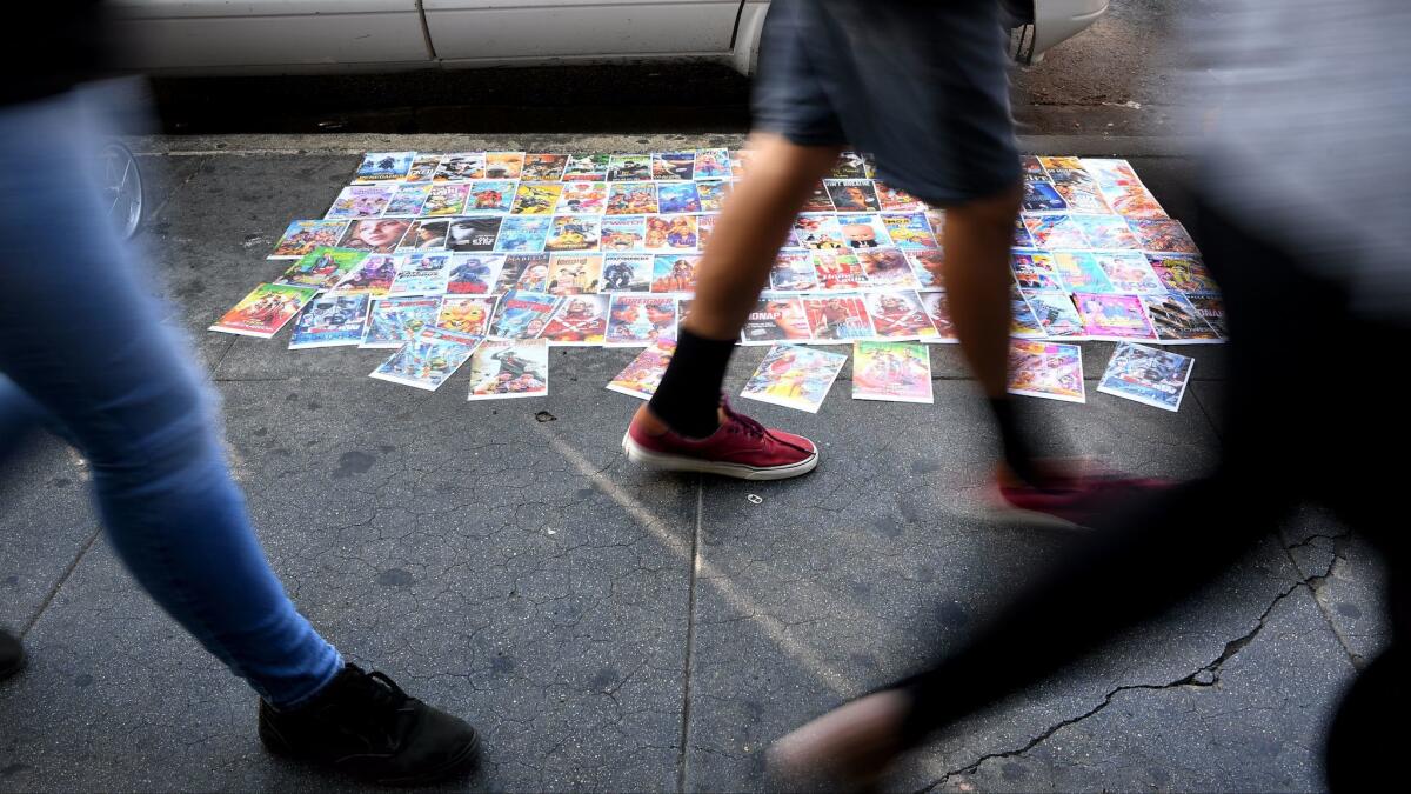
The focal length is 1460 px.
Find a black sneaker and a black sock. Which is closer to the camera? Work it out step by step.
Black sneaker: at (373, 732), depth: about 163.1 cm
Black sock: at (693, 385), depth: about 195.1 cm
Compare the depths: 163.1 < 195.1
Closer: black sneaker
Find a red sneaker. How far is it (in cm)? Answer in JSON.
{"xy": [726, 449], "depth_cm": 203.5}
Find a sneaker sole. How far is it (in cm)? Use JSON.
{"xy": [714, 465], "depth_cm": 205.3}
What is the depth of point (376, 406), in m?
2.244
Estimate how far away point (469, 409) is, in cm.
223.3
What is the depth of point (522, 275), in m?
2.583
